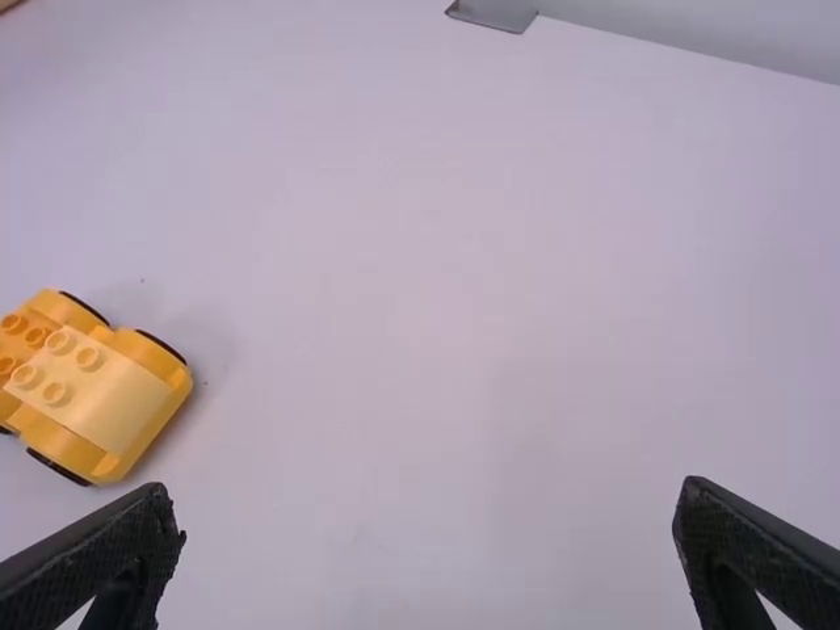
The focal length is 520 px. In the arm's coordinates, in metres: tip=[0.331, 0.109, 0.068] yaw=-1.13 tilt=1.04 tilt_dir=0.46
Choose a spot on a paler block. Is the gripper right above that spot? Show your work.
Paler block: pixel (109, 406)
Spot straight below the gripper: (439, 583)
Offset right in the image ≈ -0.121 m
Offset up in the image ≈ 0.056 m
Image right, in the arm's axes = (cos(yaw), sin(yaw)) = (cos(-1.13), sin(-1.13)) = (0.427, -0.904)
Image up, in the arm's axes = (-sin(yaw), cos(yaw)) = (0.904, 0.427)
Move = offset right × image right + offset up × image up = -0.121 × (0.427, -0.904) + 0.056 × (0.904, 0.427) = (-0.001, 0.133) m
New position = tip + move = (0.331, 0.109) + (-0.001, 0.133) = (0.330, 0.242) m
Distance to move = √((-0.001)² + 0.133²) = 0.133 m
Lined up (within 0.02 m)? 0.133 ≥ 0.02, so no
